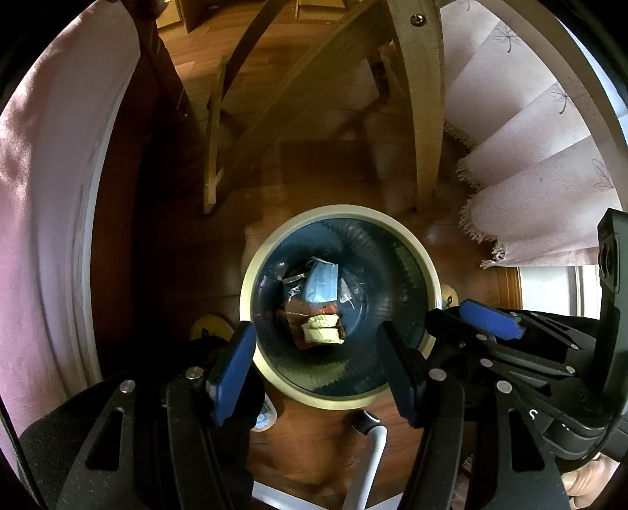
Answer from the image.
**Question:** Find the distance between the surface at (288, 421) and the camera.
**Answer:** 461 millimetres.

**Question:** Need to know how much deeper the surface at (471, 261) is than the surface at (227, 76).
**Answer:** 140 millimetres.

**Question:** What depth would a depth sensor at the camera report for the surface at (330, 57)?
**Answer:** 143 millimetres.

